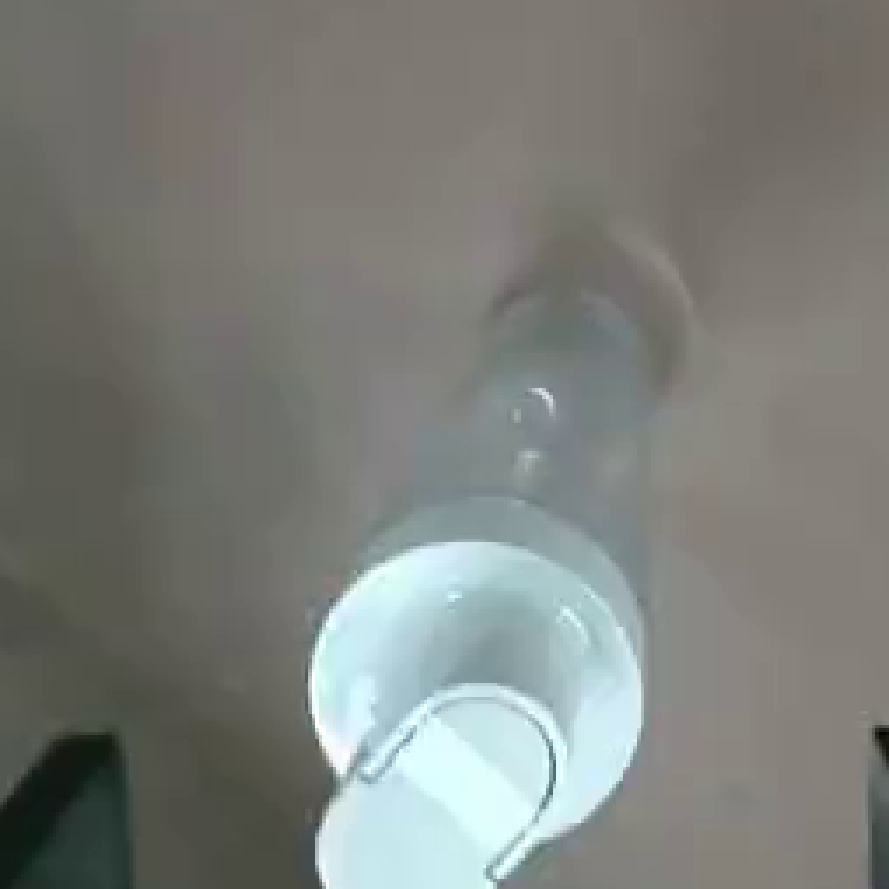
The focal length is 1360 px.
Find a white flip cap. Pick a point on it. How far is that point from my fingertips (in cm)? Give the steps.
Where the fingertips would meet: at (511, 743), depth: about 15.6 cm
White flip cap: at (435, 813), depth: about 20.9 cm
Forward = object depth - fingertip depth = 20.9 - 15.6 = 5.3 cm
Right of the fingertips: about -1.5 cm
Down from the fingertips: about 3.0 cm
Total distance = sqrt(forward^2 + right^2 + down^2) = sqrt(5.3^2 + (-1.5)^2 + 3.0^2) = 6.3 cm
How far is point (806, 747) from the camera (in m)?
0.480
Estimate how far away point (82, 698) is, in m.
0.492
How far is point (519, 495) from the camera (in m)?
0.261
